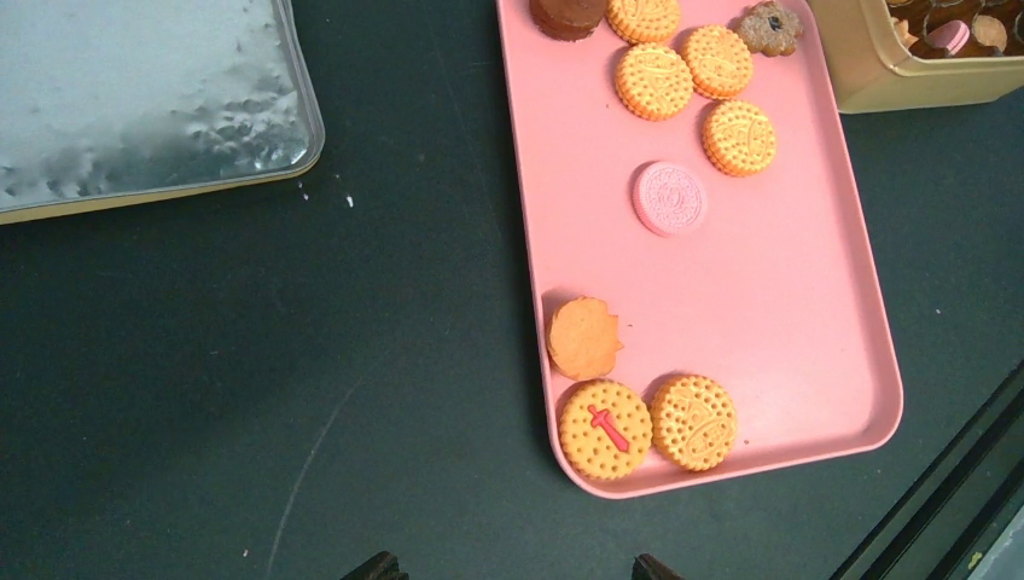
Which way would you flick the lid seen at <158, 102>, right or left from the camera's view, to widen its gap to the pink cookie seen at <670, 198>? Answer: left
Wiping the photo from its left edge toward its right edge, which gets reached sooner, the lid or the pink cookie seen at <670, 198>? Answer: the lid
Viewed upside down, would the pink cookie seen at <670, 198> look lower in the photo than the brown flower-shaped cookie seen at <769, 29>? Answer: no
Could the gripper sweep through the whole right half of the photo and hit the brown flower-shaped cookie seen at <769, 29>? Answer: yes
